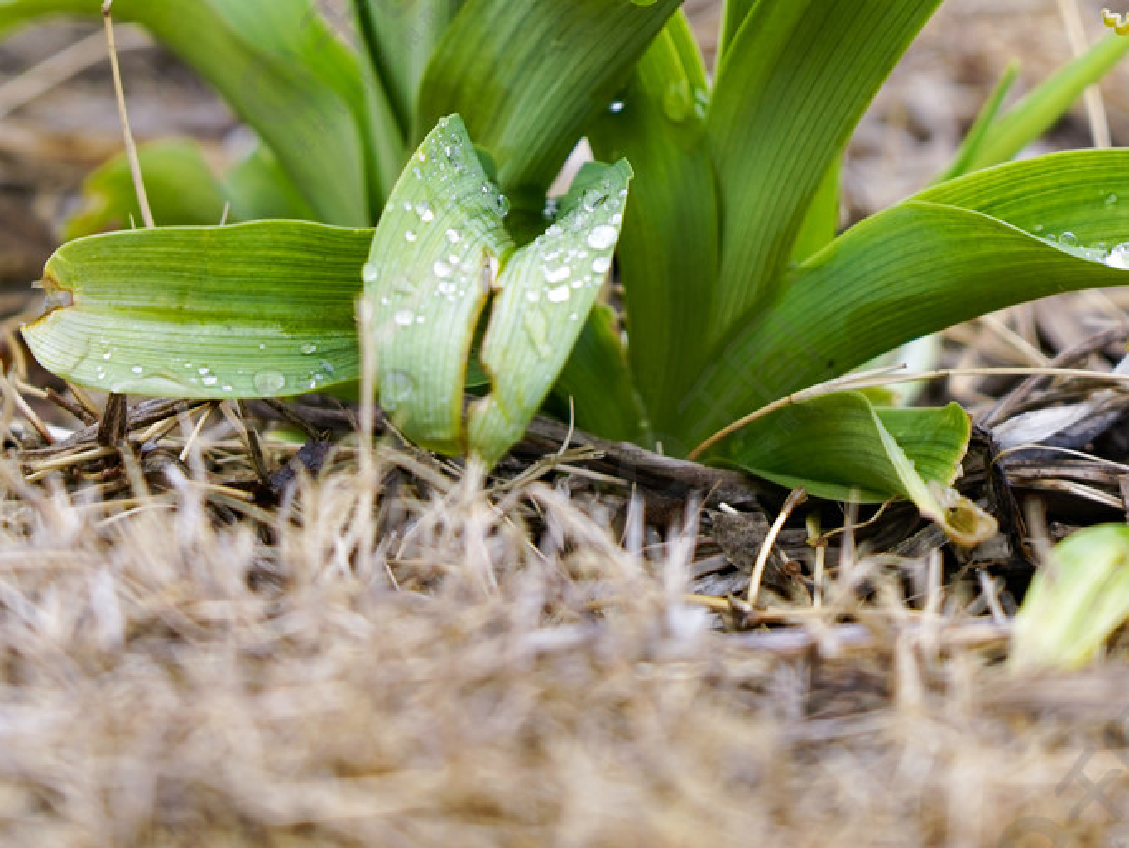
What depth would a depth sensor at the camera report for the arching leaf blade located at (206,308)?
Answer:
31.3cm.
What depth would a depth sensor at the camera report for the spot at pixel (707,169)?
Answer:
34.2cm.
What depth would a depth sensor at the camera report for the spot at pixel (285,42)?
Answer:
38.2cm.
What depth would a depth sensor at the camera report for the spot at pixel (267,35)?
Answer:
38.1cm.
What depth would a depth sensor at the camera report for the spot at pixel (527,679)?
Answer:
24.6cm.
Please give distance of the spot at pixel (285,42) from the arching leaf blade located at (206,308).
Answer:
9.7cm.
